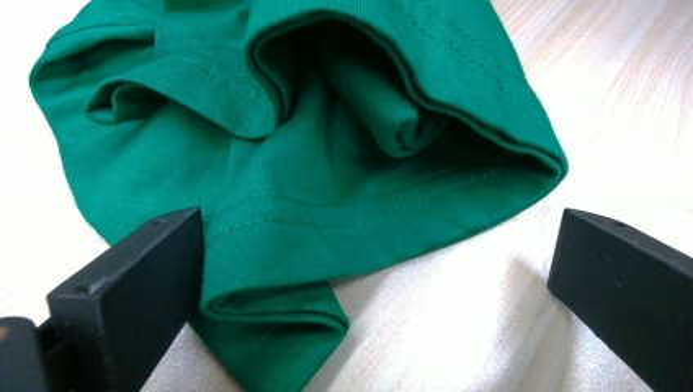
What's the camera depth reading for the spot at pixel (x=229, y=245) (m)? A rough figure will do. It's 0.07 metres away.
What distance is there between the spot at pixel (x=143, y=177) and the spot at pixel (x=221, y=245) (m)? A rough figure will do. Straight line: 0.04 metres.
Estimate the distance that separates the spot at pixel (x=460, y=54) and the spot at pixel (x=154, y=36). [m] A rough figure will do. About 0.10 metres.
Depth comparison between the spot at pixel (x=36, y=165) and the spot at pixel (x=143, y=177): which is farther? It would be the spot at pixel (x=36, y=165).
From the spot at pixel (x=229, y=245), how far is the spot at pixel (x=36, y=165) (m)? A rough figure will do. The distance is about 0.09 metres.
